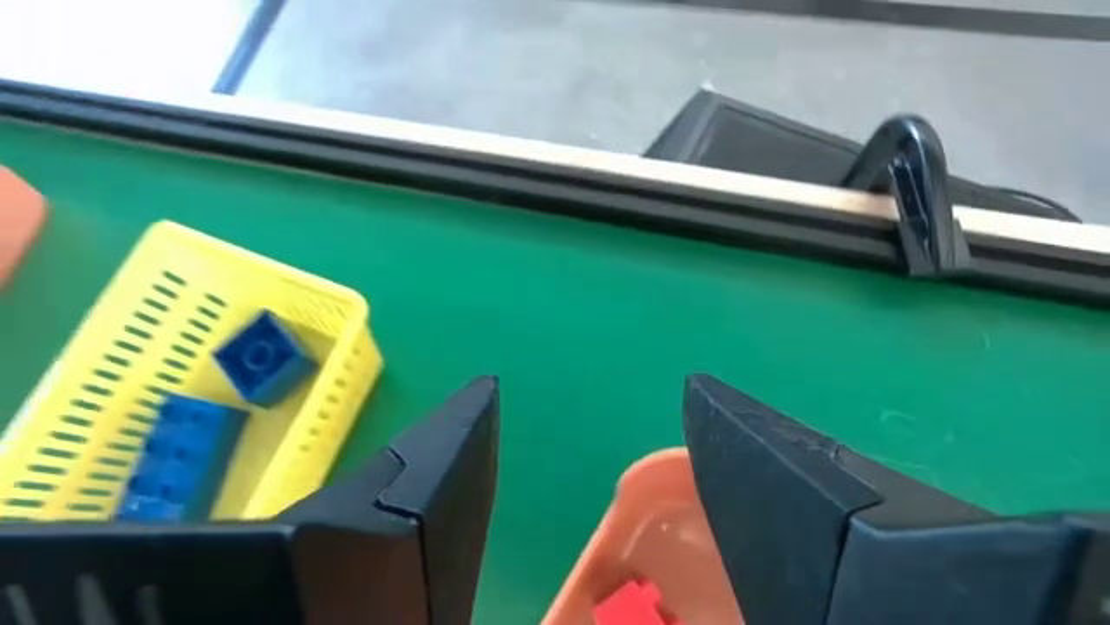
If the photo were mistakenly rotated 180 degrees and then flipped top-to-bottom, which side of centre would the blue block at <264, 358> be on, left or right?
A. left
B. right
=> B. right
A hand reaching in from which edge of the photo is less likely to knock the yellow basket at <191, 287>, left or right?
A. right
B. left
=> A. right
To bring the yellow basket at <191, 287> to the middle of the view, should the viewport pan left or right?
A. left
B. right
=> A. left
